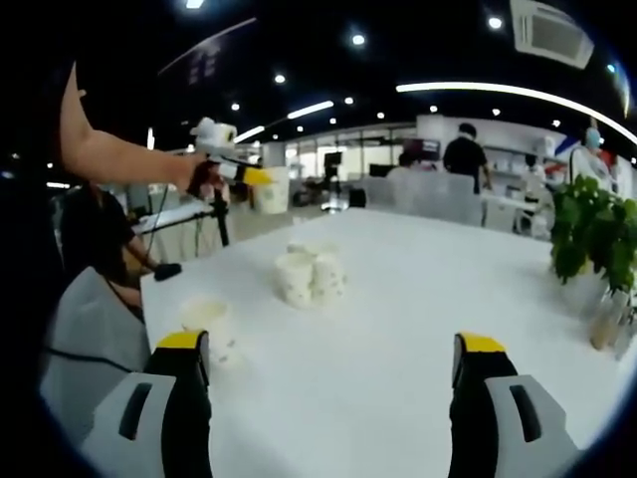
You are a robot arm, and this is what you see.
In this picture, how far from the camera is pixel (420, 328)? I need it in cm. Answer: 30.0 centimeters.
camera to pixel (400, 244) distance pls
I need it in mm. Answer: 675 millimeters.
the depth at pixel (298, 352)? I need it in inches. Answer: 10.7 inches.
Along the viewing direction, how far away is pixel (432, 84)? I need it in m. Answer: 2.356 meters.
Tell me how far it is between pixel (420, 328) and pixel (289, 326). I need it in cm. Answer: 21.7 centimeters.
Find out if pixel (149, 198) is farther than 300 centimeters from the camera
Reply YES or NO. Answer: YES.
